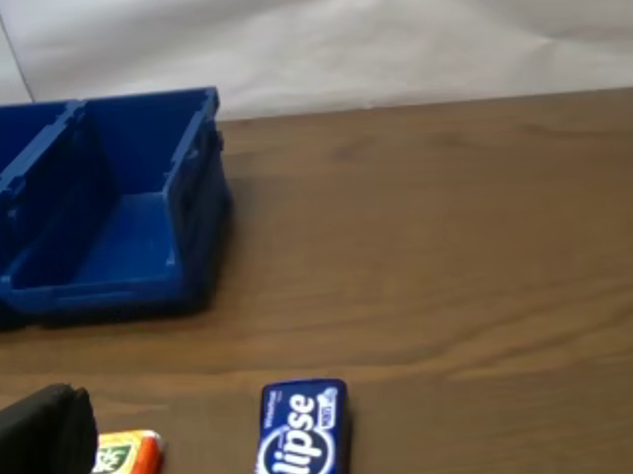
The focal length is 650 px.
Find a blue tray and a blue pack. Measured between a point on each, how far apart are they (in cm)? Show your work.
Blue tray: at (8, 217), depth ≈ 35.4 cm
Blue pack: at (300, 463), depth ≈ 25.2 cm
Gap across the image ≈ 19.8 cm
Depth gap = 35.4 − 25.2 = 10.2 cm
Total distance = √(gap across the image² + depth gap²) = √(19.8² + 10.2²) = 22.3 cm
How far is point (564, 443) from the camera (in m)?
0.29
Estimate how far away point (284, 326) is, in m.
0.37
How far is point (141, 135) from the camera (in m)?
0.47
